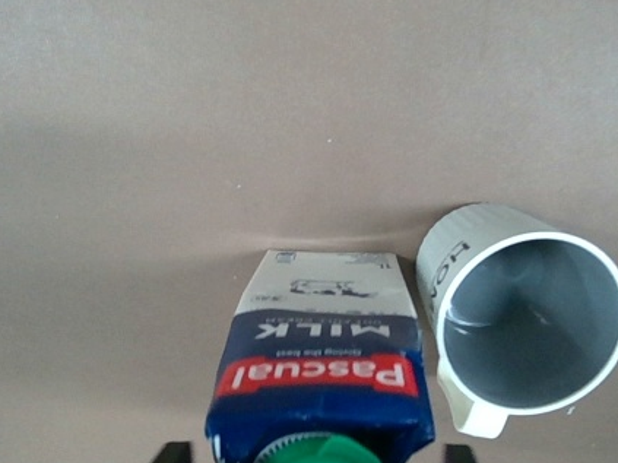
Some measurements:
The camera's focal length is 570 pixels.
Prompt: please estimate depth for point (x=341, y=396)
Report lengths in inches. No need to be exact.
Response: 6 inches

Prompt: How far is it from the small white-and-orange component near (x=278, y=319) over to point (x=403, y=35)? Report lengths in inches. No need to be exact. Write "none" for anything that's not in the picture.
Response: none

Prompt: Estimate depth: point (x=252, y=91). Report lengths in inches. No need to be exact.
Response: 12 inches

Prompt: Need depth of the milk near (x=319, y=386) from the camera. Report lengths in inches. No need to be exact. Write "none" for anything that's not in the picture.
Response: 6 inches

